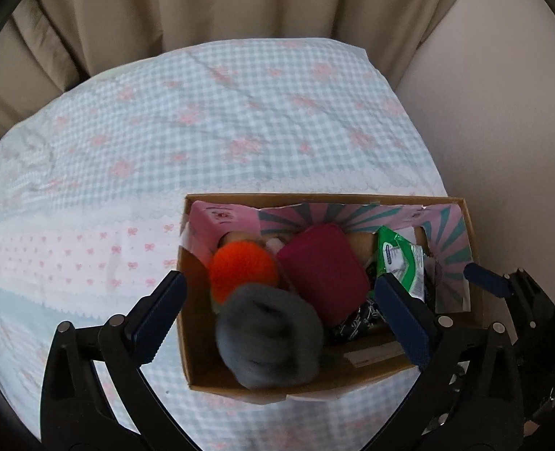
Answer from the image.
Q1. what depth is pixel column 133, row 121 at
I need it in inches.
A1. 13

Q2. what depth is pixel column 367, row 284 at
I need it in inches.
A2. 9

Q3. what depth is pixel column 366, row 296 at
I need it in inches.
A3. 9

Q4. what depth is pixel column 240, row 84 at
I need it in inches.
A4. 13

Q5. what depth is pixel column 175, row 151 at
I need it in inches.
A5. 12

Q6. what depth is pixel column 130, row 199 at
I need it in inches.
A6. 11

